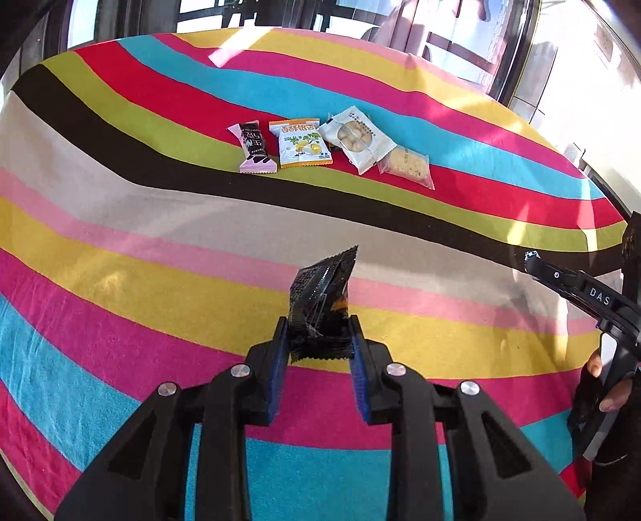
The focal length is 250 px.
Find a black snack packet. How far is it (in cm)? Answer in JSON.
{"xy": [319, 332], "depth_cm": 10.8}
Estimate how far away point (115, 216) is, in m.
0.163
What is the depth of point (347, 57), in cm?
26.0
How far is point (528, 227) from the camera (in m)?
0.263
